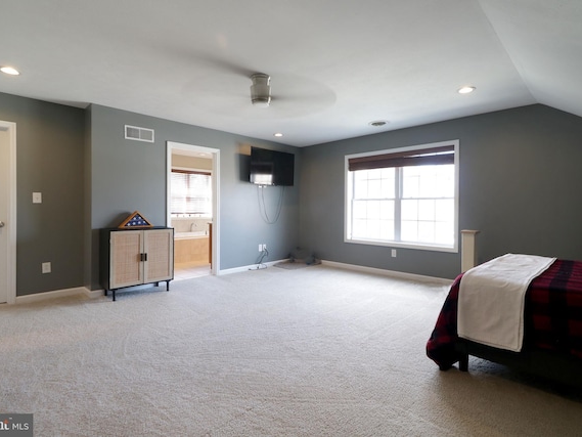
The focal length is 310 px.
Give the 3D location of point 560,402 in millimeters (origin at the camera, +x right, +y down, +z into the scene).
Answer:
(1567, 1073, 1804)

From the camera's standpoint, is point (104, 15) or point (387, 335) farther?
point (387, 335)

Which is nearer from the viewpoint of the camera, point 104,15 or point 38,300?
point 104,15

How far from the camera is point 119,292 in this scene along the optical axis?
4129mm

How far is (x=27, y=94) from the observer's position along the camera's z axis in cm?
357

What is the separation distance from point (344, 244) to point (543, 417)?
424cm

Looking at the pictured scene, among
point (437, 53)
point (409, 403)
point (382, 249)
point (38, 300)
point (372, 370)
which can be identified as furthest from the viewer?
point (382, 249)

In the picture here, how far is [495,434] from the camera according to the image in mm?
1555

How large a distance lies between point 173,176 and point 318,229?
3550mm

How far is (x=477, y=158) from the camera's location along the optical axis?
4.31 metres

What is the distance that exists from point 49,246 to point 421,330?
14.5 feet

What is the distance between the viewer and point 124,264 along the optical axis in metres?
3.85

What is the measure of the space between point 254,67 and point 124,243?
2625 millimetres

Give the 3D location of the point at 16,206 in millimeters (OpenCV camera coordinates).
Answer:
(-3238, -145, 3627)

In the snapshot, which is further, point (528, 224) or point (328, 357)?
point (528, 224)

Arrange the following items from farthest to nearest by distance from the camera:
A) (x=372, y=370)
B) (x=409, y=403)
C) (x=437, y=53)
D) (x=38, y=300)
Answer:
(x=38, y=300), (x=437, y=53), (x=372, y=370), (x=409, y=403)

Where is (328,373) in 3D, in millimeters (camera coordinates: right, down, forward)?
(261, 1067, 2130)

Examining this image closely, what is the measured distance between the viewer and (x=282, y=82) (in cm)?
317

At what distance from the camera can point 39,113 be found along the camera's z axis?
376cm

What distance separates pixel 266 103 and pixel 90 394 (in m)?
2.71

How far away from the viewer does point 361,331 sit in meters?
2.87

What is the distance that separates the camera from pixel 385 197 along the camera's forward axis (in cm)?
542

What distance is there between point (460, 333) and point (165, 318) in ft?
8.83
